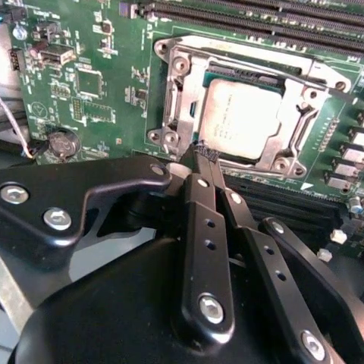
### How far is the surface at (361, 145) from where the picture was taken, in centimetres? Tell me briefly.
The camera is separated from the surface at (361, 145) by 16.3cm.

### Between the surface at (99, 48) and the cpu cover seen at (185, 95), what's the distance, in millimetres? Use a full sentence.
Taking depth into account, the surface at (99, 48) and the cpu cover seen at (185, 95) are 57mm apart.

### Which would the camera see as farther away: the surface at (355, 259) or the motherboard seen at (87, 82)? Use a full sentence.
For the surface at (355, 259) versus the motherboard seen at (87, 82), the deeper object is the surface at (355, 259).

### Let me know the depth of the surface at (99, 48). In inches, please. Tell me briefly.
The depth of the surface at (99, 48) is 6.7in.

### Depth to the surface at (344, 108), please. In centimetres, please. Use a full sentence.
The range from the camera to the surface at (344, 108) is 15.9cm.

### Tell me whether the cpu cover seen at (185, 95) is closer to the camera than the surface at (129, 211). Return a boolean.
false

